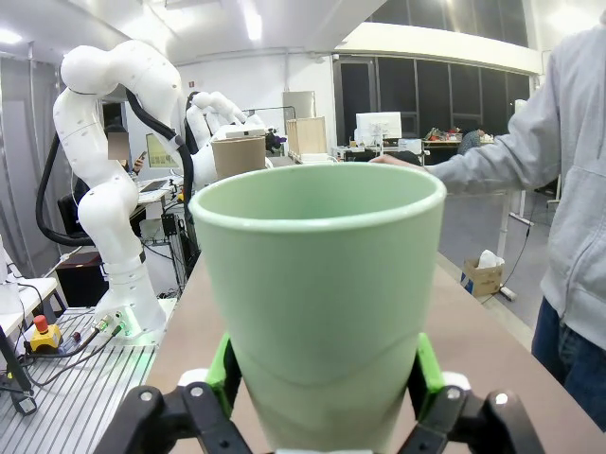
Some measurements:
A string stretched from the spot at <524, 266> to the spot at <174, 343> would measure 299 centimeters.
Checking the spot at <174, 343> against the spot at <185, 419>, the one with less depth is the spot at <185, 419>.
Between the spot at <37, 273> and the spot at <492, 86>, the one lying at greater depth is the spot at <492, 86>.
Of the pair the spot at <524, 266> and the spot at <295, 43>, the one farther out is the spot at <295, 43>.
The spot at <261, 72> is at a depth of 548 centimeters.
